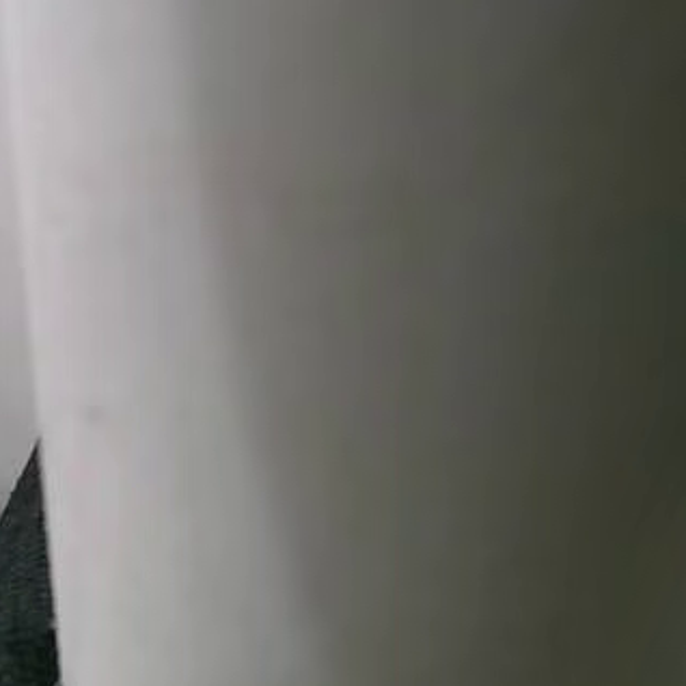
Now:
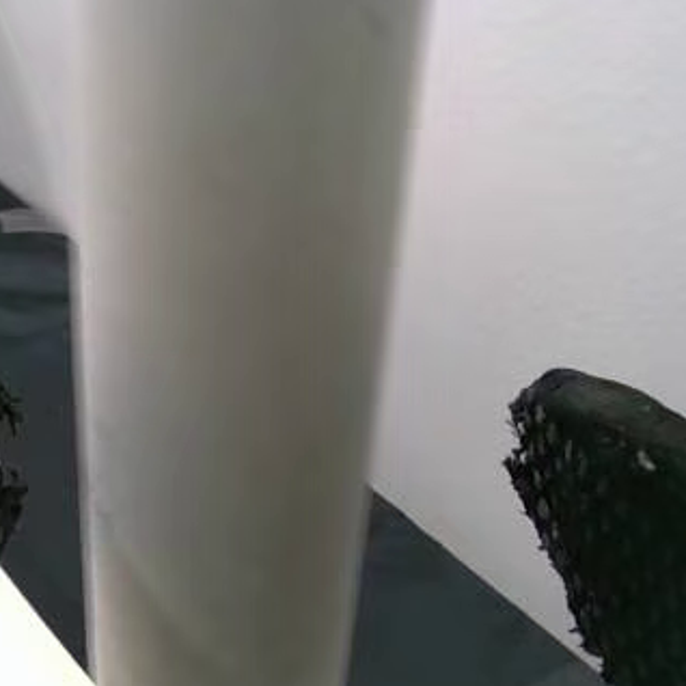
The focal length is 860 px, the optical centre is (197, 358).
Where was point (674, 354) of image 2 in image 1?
hidden
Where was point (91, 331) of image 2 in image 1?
moved
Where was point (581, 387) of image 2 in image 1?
on the gripper
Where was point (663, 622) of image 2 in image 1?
on the gripper
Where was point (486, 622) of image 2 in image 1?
out of view
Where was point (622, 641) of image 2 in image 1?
on the gripper
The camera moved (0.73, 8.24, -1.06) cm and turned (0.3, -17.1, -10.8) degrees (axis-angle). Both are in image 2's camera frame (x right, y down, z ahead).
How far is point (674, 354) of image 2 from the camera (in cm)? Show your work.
Same point in image 1: hidden, so can't triangulate
Depth ~ 28.6 cm
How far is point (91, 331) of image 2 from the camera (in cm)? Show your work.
Same point in image 1: it moved, so can't triangulate
Depth ~ 8.1 cm
